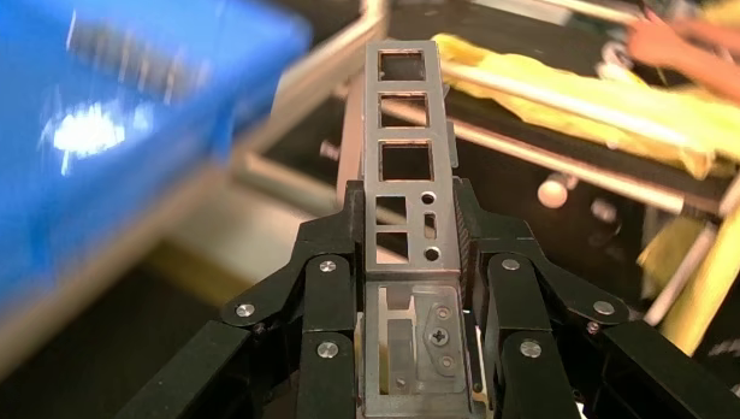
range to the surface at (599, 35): 138 cm.
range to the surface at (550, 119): 89 cm.
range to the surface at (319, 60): 46 cm.
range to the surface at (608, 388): 10 cm.
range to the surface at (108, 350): 43 cm.
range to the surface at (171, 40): 37 cm.
